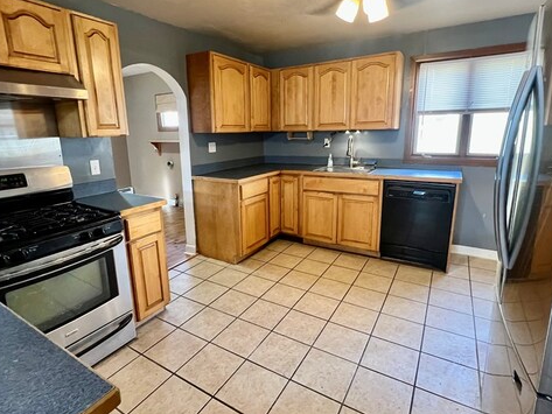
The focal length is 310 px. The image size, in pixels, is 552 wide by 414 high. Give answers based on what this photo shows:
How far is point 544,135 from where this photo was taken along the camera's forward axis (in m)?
0.99

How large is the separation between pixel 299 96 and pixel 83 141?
2.38 meters

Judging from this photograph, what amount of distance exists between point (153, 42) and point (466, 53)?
9.93 ft

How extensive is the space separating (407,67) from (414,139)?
79 centimetres

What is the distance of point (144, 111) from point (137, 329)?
397 centimetres

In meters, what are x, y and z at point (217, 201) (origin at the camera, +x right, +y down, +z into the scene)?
(-0.61, -0.07, 3.25)

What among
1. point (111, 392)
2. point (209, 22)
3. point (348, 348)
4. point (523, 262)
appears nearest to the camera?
point (111, 392)

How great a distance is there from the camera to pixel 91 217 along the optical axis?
178 centimetres

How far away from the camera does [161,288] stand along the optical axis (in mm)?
2354

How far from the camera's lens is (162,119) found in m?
4.97

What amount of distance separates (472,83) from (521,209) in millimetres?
2655

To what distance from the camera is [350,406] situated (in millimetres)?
1669

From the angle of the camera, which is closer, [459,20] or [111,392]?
[111,392]

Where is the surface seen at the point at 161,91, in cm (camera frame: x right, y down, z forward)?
(-181, -183, 481)

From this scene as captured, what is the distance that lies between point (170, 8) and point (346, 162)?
2496 millimetres

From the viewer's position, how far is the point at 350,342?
214 cm

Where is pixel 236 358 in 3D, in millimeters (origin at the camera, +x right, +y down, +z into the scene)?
(-250, 942, 1991)

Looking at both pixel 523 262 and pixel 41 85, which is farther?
pixel 41 85

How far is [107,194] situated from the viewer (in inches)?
94.9

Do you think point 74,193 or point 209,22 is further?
point 209,22

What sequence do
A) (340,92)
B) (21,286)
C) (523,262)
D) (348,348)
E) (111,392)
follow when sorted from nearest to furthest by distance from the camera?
(111,392), (523,262), (21,286), (348,348), (340,92)

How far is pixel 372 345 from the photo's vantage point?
2.10m

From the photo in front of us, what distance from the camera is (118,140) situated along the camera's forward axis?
17.4 feet
